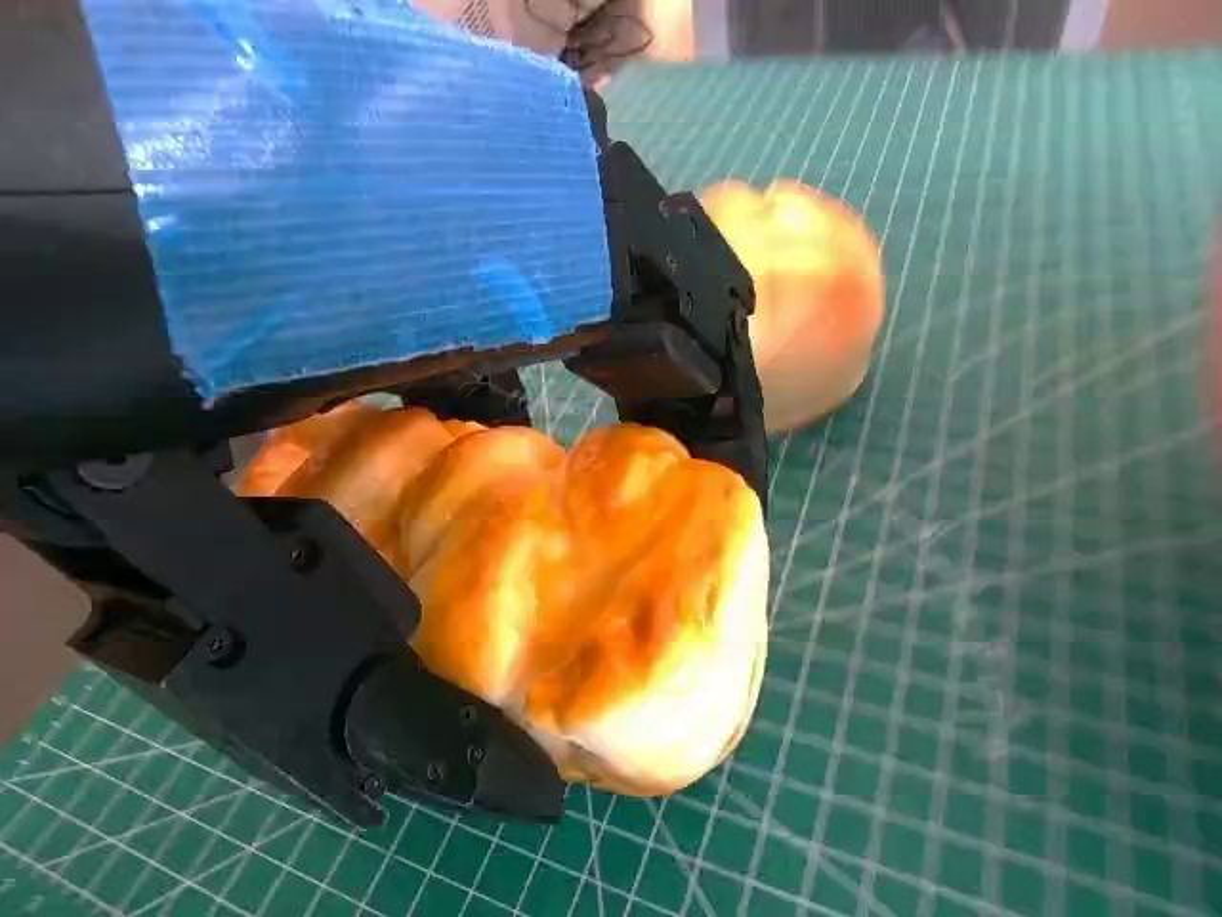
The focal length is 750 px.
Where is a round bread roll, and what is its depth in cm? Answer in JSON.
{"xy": [812, 258], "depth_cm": 18.5}
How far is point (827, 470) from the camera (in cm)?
19.4
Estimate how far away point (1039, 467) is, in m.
0.18
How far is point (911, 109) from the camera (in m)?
0.32
